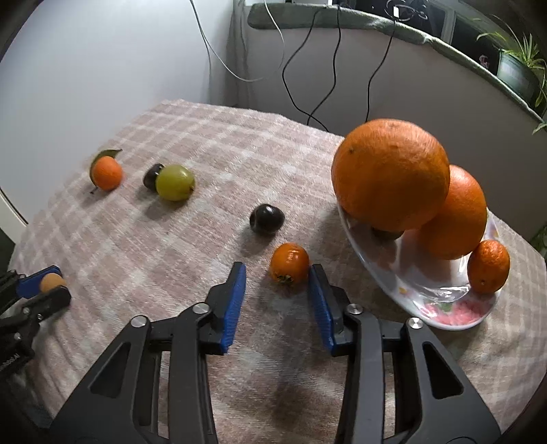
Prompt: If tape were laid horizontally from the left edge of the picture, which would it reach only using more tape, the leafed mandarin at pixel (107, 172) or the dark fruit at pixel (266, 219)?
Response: the dark fruit

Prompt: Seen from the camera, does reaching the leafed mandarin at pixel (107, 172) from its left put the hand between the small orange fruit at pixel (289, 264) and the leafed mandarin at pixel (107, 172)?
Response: no

